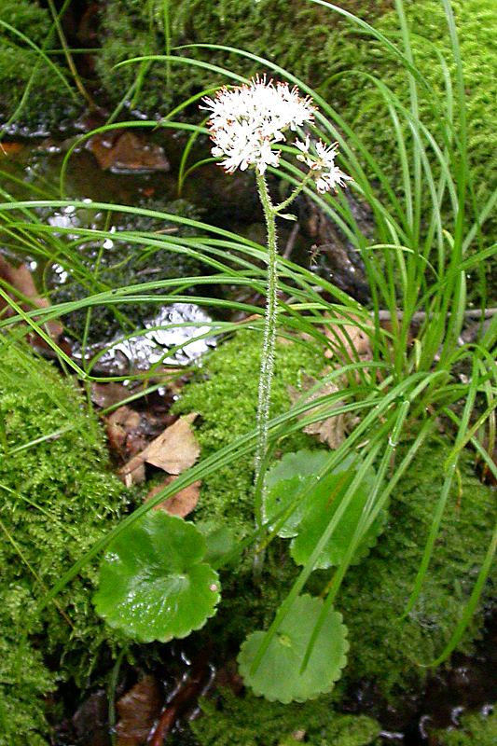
How long is the plant stem seen at (267, 335), as best you can tell? In centimeters, please. Answer: 19.2 centimeters
Actual length of the hairy flower stalk seen at (255, 149), please. In centimeters, please. Answer: 21.6 centimeters
which is nearer, the plant stem seen at (267, 335) or the hairy flower stalk seen at (255, 149) Answer: the hairy flower stalk
